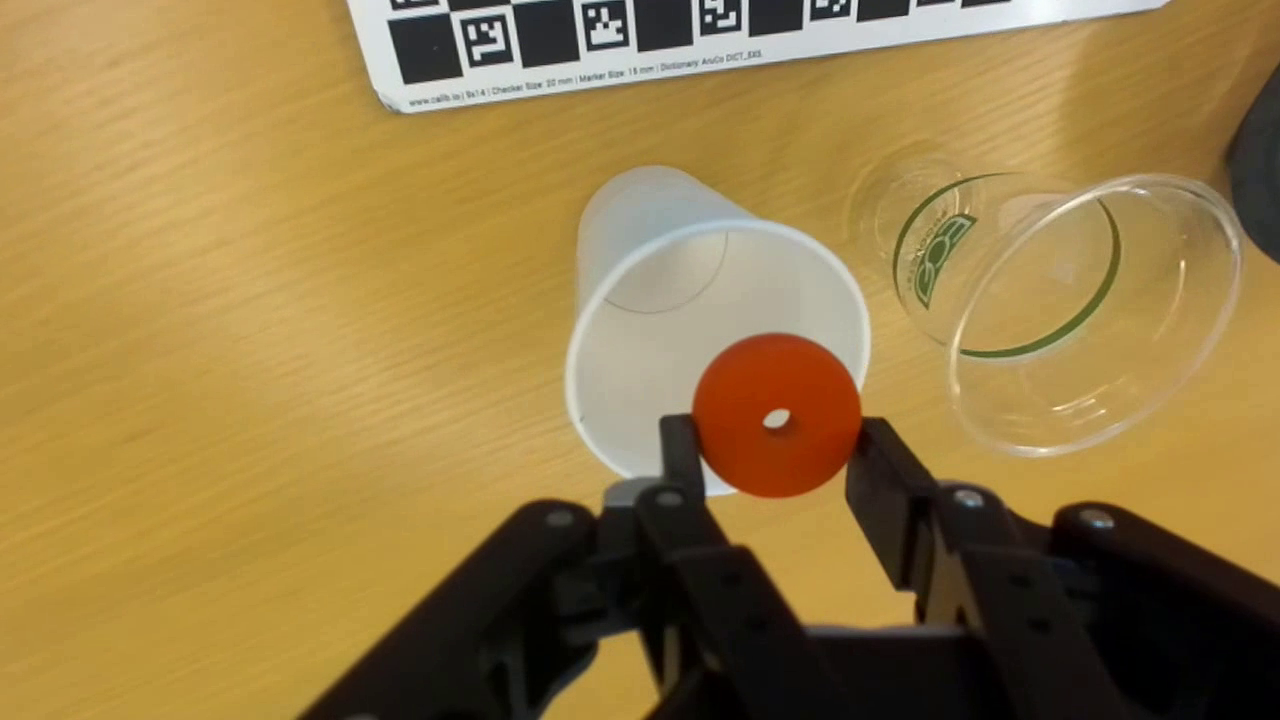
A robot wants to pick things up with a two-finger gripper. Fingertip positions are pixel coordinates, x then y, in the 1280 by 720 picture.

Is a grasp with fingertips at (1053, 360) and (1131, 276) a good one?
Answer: No

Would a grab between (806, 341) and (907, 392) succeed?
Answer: No

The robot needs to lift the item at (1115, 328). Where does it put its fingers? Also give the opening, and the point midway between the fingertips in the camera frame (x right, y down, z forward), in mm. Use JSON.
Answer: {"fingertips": [[925, 424], [995, 344]], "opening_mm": 37, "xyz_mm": [112, 7, 260]}

